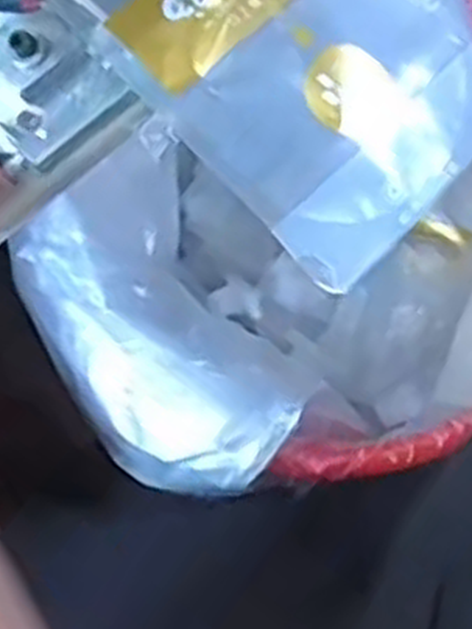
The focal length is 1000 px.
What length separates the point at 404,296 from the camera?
0.653m

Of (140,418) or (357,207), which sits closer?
(357,207)

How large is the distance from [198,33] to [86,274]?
24.3cm

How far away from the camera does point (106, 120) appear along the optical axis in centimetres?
42.8

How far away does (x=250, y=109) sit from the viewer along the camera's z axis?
1.164ft

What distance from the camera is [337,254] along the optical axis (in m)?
0.354

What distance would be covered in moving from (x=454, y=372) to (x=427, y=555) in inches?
8.60

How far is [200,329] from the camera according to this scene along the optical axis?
22.73 inches

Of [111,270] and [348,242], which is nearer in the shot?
[348,242]

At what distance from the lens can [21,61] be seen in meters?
0.415

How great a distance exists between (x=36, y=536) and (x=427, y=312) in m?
0.273

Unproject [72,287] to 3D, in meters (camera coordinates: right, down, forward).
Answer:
(-0.092, -0.016, 0.575)

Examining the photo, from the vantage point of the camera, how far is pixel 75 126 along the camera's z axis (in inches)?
16.76

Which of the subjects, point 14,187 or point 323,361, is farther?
point 323,361

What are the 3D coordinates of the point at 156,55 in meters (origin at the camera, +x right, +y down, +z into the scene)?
(-0.029, -0.094, 0.358)

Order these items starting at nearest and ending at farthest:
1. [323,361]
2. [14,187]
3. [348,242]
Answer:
1. [348,242]
2. [14,187]
3. [323,361]

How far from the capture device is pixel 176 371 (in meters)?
0.566

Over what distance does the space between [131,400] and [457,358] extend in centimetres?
19.8

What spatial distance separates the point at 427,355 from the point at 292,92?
324 millimetres

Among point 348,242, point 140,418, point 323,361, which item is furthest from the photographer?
point 323,361

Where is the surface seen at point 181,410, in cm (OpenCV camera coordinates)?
(-2.9, 5.1, 56.3)

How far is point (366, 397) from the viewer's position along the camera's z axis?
64.4 cm

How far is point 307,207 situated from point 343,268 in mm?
25
